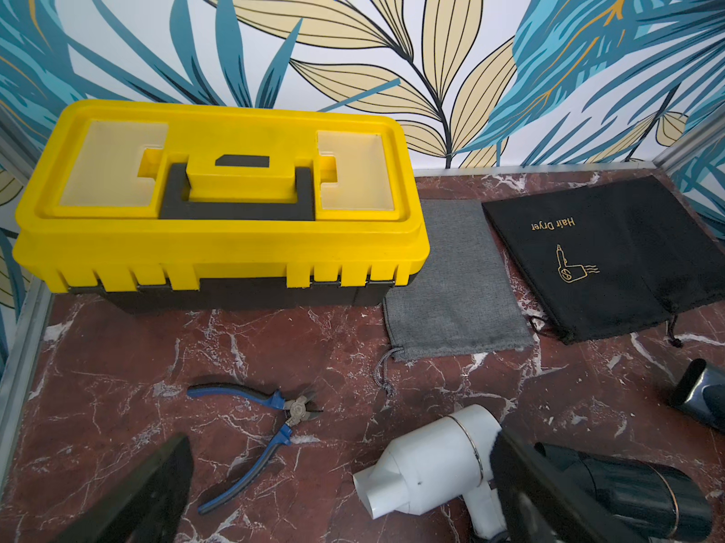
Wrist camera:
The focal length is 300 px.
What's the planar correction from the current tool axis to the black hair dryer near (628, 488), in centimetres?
right 30.0, then down 24.7
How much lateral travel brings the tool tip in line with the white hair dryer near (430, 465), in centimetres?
right 7.8
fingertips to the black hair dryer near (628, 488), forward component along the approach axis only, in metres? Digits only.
0.124
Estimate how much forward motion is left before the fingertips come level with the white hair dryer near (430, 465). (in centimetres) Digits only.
10.5
